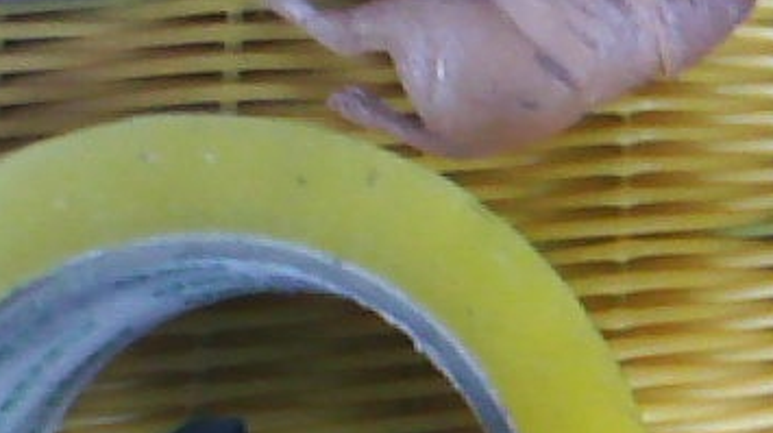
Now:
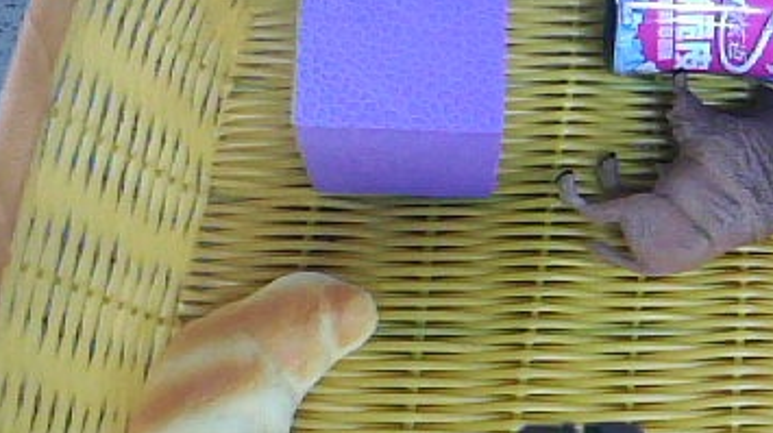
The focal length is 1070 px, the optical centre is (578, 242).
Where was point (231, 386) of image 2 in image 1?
out of view
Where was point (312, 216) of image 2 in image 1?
out of view
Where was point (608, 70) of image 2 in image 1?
out of view
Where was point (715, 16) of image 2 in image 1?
out of view
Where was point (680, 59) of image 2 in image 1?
out of view
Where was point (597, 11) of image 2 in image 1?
out of view
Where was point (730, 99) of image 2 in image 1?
out of view
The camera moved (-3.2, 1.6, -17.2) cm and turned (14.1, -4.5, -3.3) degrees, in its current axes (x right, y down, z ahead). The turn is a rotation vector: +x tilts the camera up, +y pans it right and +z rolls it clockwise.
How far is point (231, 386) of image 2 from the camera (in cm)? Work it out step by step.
Same point in image 1: out of view, so can't triangulate
Depth by eye ≈ 29.8 cm
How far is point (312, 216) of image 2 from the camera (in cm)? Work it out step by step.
Same point in image 1: out of view, so can't triangulate
Depth by eye ≈ 35.4 cm
